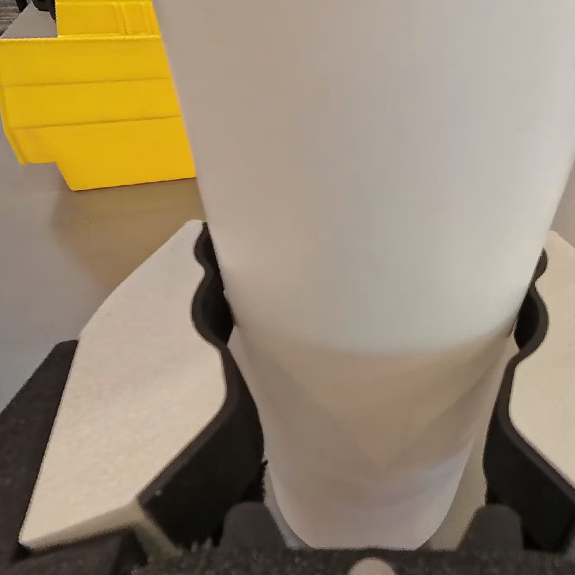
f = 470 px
The camera sees the point at (214, 196) at a depth of 8.0 centimeters.
The camera sees the point at (49, 416) at a depth of 8.1 centimeters.
The camera sees the point at (76, 150) at a depth of 33.3 centimeters.
The camera sees the point at (549, 459) at a depth of 6.1 centimeters.
The camera sees the point at (428, 357) at a depth of 8.4 centimeters.
The camera sees the point at (526, 352) at a depth of 7.9 centimeters.
